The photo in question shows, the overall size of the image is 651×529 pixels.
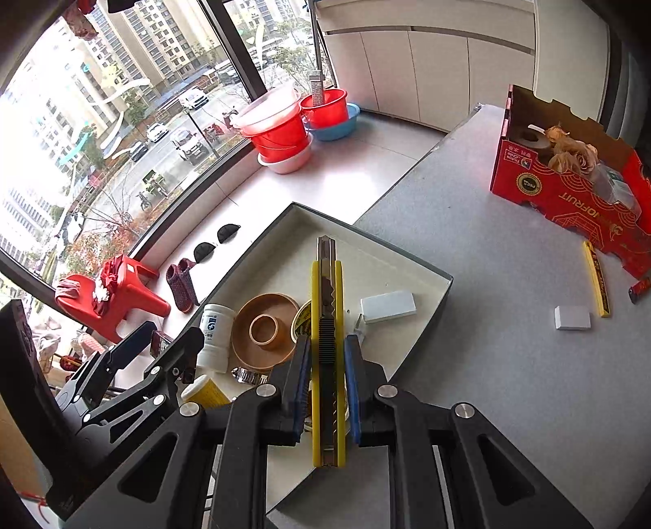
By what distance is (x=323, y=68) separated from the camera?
1.12 m

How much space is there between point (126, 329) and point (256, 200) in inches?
44.56

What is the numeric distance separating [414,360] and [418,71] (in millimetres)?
1274

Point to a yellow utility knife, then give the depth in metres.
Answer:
[328, 350], 0.117 metres

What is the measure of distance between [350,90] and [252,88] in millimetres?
611

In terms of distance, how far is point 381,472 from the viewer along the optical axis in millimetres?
170

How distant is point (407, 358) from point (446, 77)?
121.3 cm

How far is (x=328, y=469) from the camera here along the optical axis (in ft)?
0.60

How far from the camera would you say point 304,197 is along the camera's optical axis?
1157 mm

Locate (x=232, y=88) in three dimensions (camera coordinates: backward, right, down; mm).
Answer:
(-1054, -551, -1089)

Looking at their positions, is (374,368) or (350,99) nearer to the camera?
(374,368)

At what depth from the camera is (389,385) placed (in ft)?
0.26

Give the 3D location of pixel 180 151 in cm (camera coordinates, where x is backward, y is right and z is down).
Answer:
(-113.2, -85.8, -73.5)

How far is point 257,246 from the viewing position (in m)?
0.29

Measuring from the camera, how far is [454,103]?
85.8 centimetres

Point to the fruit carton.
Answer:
[570,191]

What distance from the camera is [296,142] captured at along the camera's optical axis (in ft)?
3.78

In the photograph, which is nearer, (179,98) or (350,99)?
(179,98)
